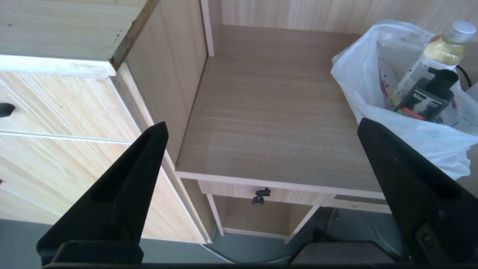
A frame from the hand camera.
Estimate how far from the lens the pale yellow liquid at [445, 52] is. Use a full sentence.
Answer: The distance from the camera to the pale yellow liquid at [445, 52] is 0.420 m.
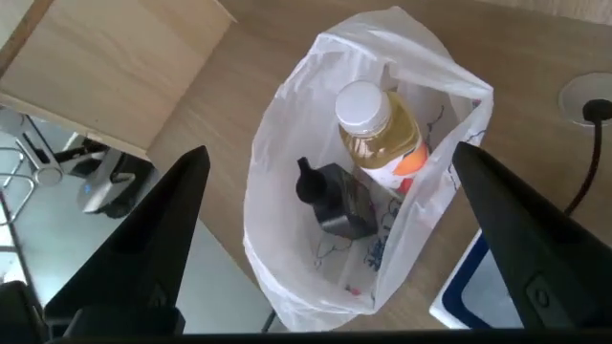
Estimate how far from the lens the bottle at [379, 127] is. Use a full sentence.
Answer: The distance from the camera to the bottle at [379, 127] is 0.243 m.
